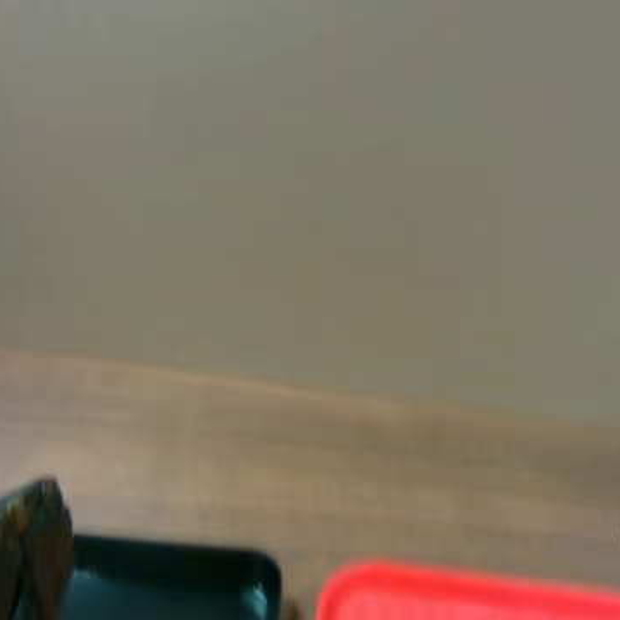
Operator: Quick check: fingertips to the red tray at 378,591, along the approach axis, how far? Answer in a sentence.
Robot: Ignoring sideways offset, the red tray at 378,591 is ahead of the fingertips along the gripper's axis by 22.4 centimetres.
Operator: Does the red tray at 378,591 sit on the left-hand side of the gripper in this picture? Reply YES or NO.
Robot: NO
